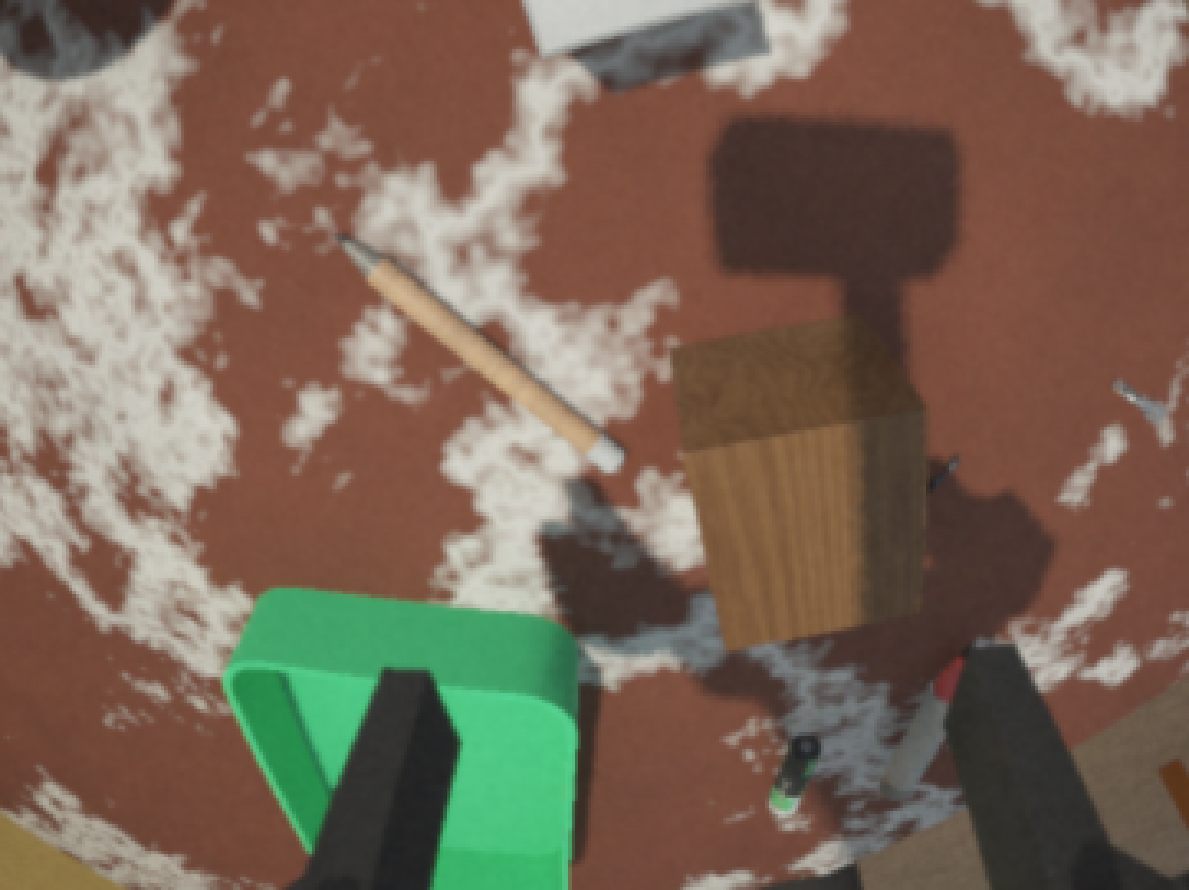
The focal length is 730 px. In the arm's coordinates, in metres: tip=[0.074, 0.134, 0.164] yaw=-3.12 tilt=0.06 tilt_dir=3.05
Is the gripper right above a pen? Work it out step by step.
Pen: at (484, 356)
Going straight down, the gripper lands at: (666, 395)
Offset right in the picture ≈ -0.047 m
Offset up in the picture ≈ 0.019 m
Picture right, in the arm's axes = (cos(yaw), sin(yaw)) = (cos(-3.12), sin(-3.12)) = (-1.000, -0.022)
Picture up, in the arm's axes = (-sin(yaw), cos(yaw)) = (0.022, -1.000)
Move = offset right · picture right + offset up · picture up = -0.047 · (-1.000, -0.022) + 0.019 · (0.022, -1.000) = (0.047, -0.018) m
New position = tip + move = (0.074, 0.134) + (0.047, -0.018) = (0.121, 0.116) m
Distance to move = √(0.047² + (-0.018)²) = 0.050 m
Lined up (within 0.02 m)? 0.050 ≥ 0.02, so no
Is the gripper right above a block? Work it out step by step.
Block: at (803, 477)
Going straight down, the gripper lands at: (666, 395)
Offset right in the picture ≈ 0.026 m
Offset up in the picture ≈ 0.006 m, ignoring height (the point only appears below the landing spot because of the viewpoint)
Picture right, in the arm's axes = (cos(yaw), sin(yaw)) = (cos(-3.12), sin(-3.12)) = (-1.000, -0.022)
Picture up, in the arm's axes = (-sin(yaw), cos(yaw)) = (0.022, -1.000)
Move = offset right · picture right + offset up · picture up = 0.026 · (-1.000, -0.022) + 0.006 · (0.022, -1.000) = (-0.026, -0.007) m
New position = tip + move = (0.074, 0.134) + (-0.026, -0.007) = (0.048, 0.127) m
Distance to move = √((-0.026)² + (-0.007)²) = 0.027 m
Lined up (within 0.02 m)? 0.027 ≥ 0.02, so no
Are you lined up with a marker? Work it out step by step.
Marker: at (921, 737)
Going straight down, the gripper lands at: (666, 395)
Offset right in the picture ≈ 0.099 m
Offset up in the picture ≈ -0.163 m
Picture right, in the arm's axes = (cos(yaw), sin(yaw)) = (cos(-3.12), sin(-3.12)) = (-1.000, -0.022)
Picture up, in the arm's axes = (-sin(yaw), cos(yaw)) = (0.022, -1.000)
Move = offset right · picture right + offset up · picture up = 0.099 · (-1.000, -0.022) + (-0.163) · (0.022, -1.000) = (-0.103, 0.161) m
New position = tip + move = (0.074, 0.134) + (-0.103, 0.161) = (-0.029, 0.295) m
Distance to move = √((-0.103)² + 0.161²) = 0.191 m
Lined up (within 0.02 m)? 0.191 ≥ 0.02, so no
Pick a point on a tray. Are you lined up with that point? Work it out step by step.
Tray: at (500, 737)
Going straight down, the gripper lands at: (666, 395)
Offset right in the picture ≈ -0.076 m
Offset up in the picture ≈ -0.150 m
Picture right, in the arm's axes = (cos(yaw), sin(yaw)) = (cos(-3.12), sin(-3.12)) = (-1.000, -0.022)
Picture up, in the arm's axes = (-sin(yaw), cos(yaw)) = (0.022, -1.000)
Move = offset right · picture right + offset up · picture up = -0.076 · (-1.000, -0.022) + (-0.150) · (0.022, -1.000) = (0.073, 0.152) m
New position = tip + move = (0.074, 0.134) + (0.073, 0.152) = (0.147, 0.286) m
Distance to move = √(0.073² + 0.152²) = 0.169 m
Lined up (within 0.02 m)? 0.169 ≥ 0.02, so no
